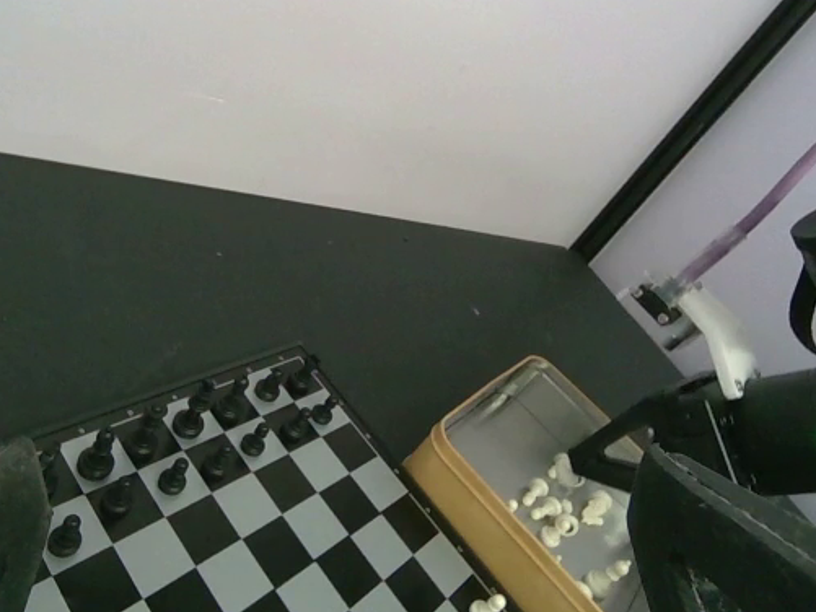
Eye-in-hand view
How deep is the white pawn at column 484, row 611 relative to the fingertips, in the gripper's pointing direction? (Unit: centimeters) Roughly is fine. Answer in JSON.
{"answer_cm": 18}
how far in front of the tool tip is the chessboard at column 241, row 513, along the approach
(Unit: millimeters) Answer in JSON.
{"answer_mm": 197}
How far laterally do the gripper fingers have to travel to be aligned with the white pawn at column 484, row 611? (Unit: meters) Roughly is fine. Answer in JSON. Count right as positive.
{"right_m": 0.09}
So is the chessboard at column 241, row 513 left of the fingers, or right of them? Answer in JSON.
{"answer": "left"}
